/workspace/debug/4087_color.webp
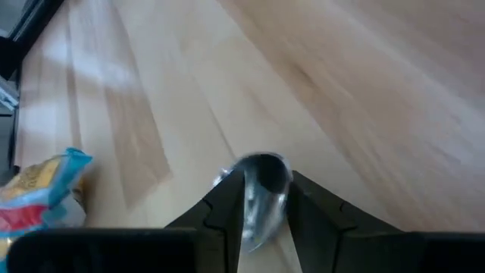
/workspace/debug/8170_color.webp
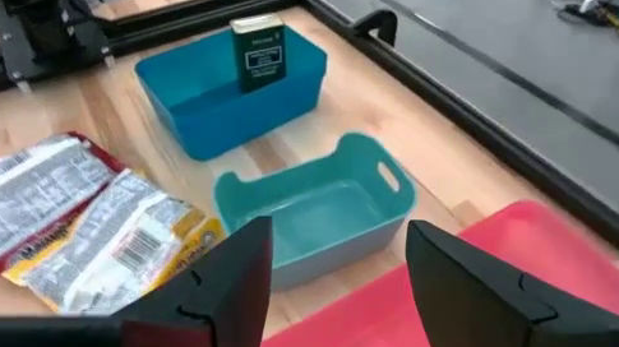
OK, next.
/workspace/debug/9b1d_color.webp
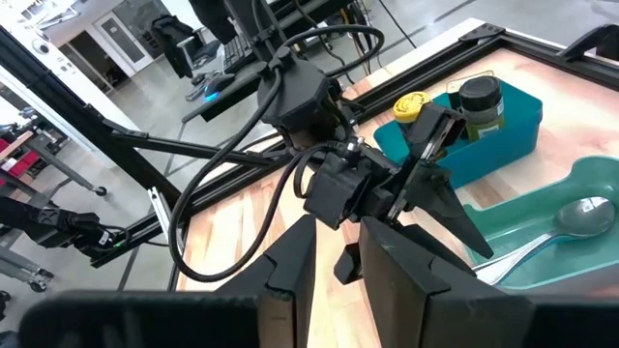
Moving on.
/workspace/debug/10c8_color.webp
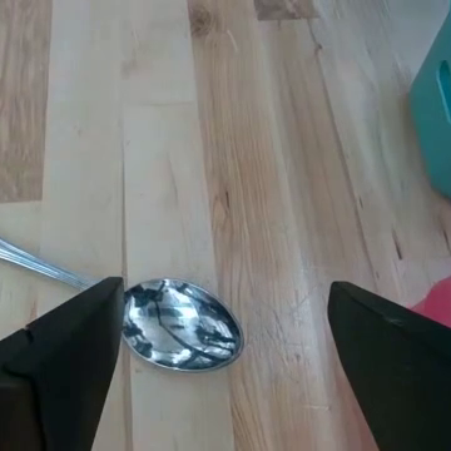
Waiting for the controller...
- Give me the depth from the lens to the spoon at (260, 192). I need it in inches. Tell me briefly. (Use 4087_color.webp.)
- It's about 4.1 inches away.
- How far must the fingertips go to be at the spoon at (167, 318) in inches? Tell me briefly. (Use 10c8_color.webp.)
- About 3.0 inches from the spoon at (167, 318).
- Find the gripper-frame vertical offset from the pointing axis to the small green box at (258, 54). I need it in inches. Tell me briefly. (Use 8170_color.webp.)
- Looks like 0.3 inches up.
